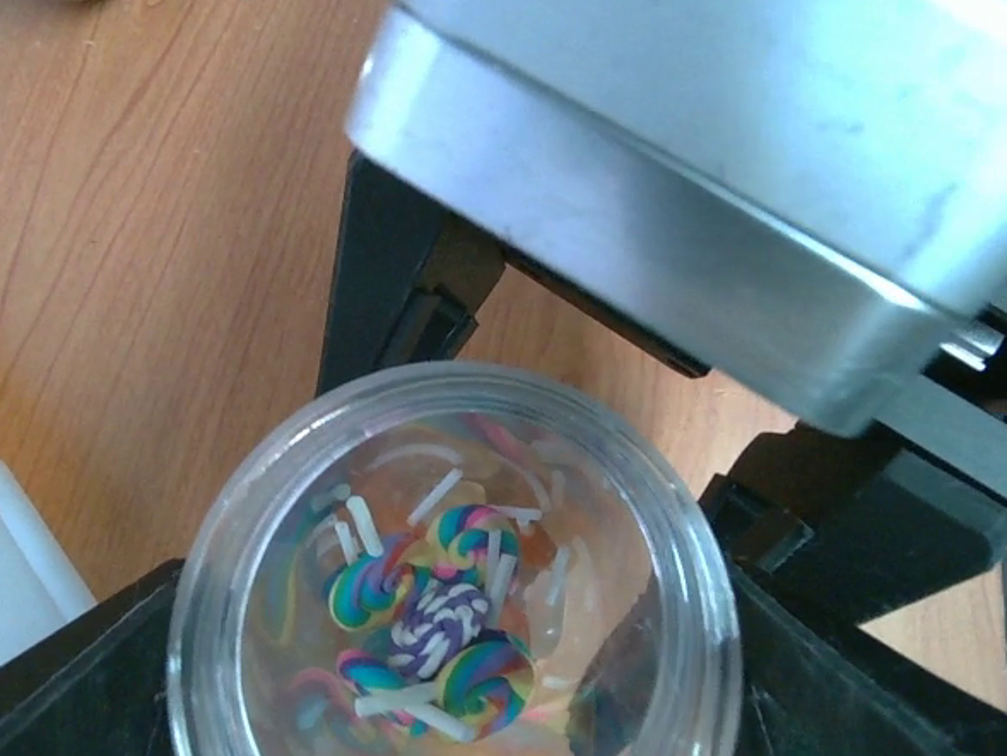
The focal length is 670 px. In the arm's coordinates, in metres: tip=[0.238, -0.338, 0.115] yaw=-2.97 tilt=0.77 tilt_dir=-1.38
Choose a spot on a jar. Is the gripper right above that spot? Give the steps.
Jar: at (457, 385)
Spot straight below the gripper: (460, 601)
Offset right in the picture ≈ 0.000 m
Offset up in the picture ≈ 0.028 m
Picture right, in the arm's axes = (cos(yaw), sin(yaw)) = (cos(-2.97), sin(-2.97)) = (-0.985, -0.171)
Picture up, in the arm's axes = (-sin(yaw), cos(yaw)) = (0.171, -0.985)
Move = offset right × picture right + offset up × picture up = 0.000 × (-0.985, -0.171) + 0.028 × (0.171, -0.985) = (0.005, -0.028) m
New position = tip + move = (0.238, -0.338) + (0.005, -0.028) = (0.243, -0.366) m
Distance to move = √(0.005² + (-0.028)²) = 0.028 m
Lined up (within 0.02 m)? 0.028 ≥ 0.02, so no
